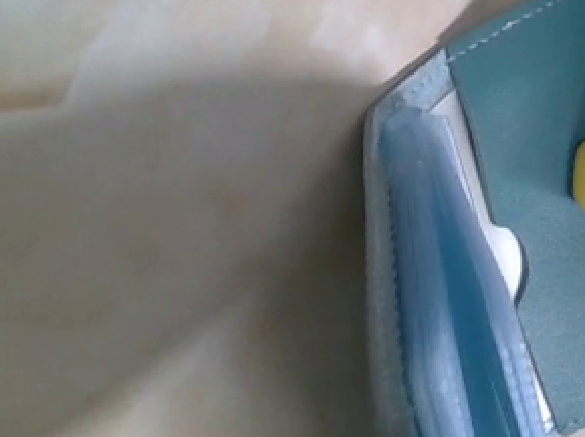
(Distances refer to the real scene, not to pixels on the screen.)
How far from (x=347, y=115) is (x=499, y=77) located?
0.137 feet

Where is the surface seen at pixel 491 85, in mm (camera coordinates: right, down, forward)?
(41, -27, 159)

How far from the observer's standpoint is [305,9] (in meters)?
0.126

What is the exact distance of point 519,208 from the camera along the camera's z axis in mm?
170

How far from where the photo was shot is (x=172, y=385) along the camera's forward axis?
117 millimetres

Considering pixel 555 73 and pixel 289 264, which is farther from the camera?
pixel 555 73

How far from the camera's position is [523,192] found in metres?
0.169

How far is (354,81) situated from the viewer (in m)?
0.135

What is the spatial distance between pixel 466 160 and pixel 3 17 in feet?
0.318

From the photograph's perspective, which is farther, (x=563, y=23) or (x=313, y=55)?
(x=563, y=23)

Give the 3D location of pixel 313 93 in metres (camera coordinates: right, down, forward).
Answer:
(0.004, -0.020, 0.129)

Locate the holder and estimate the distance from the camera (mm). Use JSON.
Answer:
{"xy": [561, 103], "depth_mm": 165}

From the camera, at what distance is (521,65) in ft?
0.526

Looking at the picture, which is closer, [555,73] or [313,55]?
[313,55]

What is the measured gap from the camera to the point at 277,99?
4.88 inches

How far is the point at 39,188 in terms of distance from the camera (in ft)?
0.326

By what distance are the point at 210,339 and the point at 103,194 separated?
0.094ft
